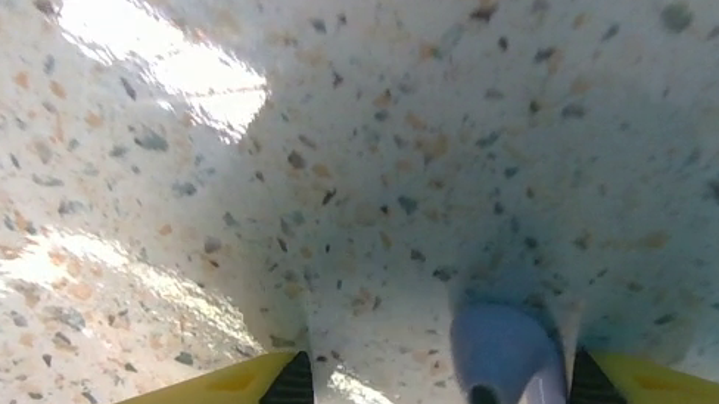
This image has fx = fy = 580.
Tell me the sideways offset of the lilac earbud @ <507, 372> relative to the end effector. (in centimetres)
0.9 cm right
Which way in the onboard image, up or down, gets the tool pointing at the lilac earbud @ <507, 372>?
up
